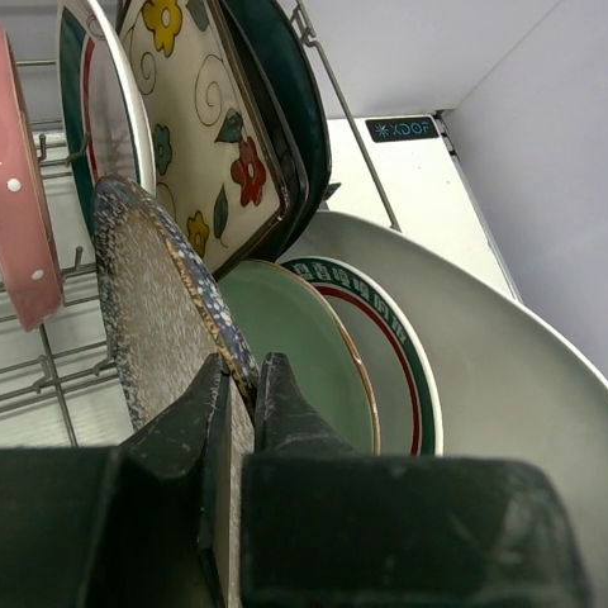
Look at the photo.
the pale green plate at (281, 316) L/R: right
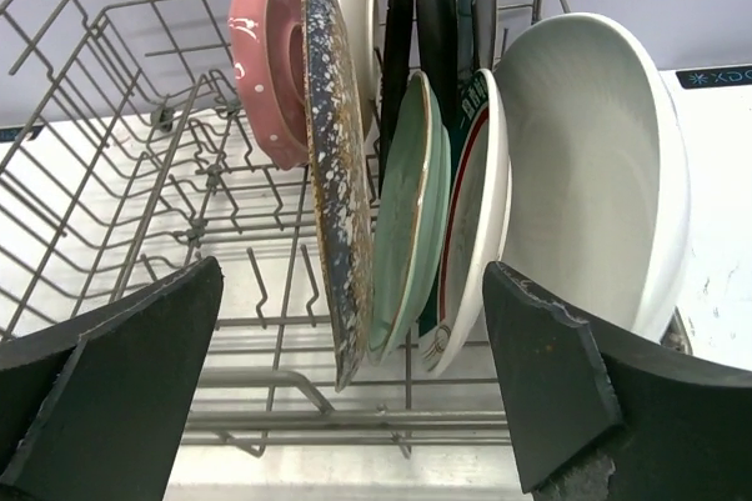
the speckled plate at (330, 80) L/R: left
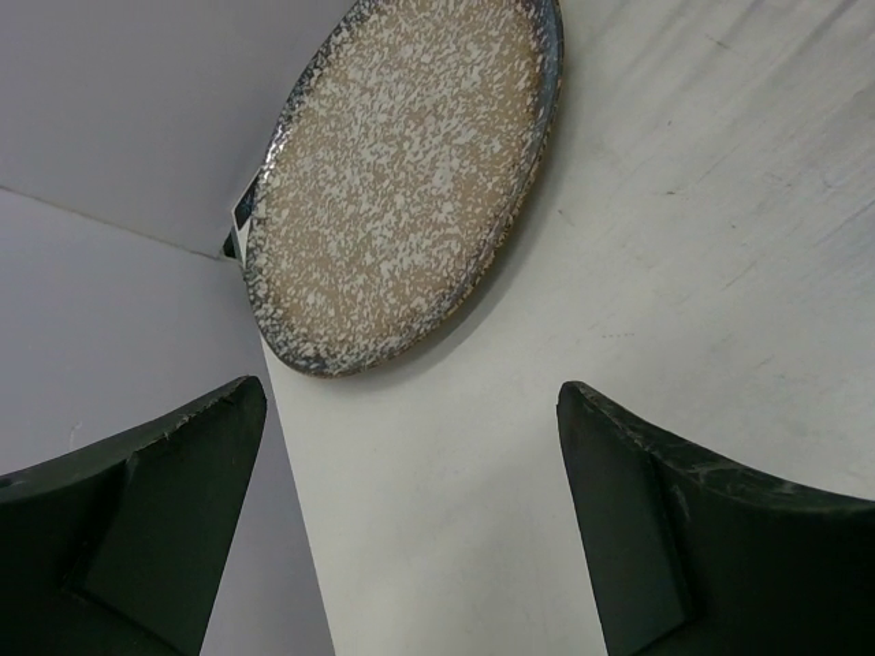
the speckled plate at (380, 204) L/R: left
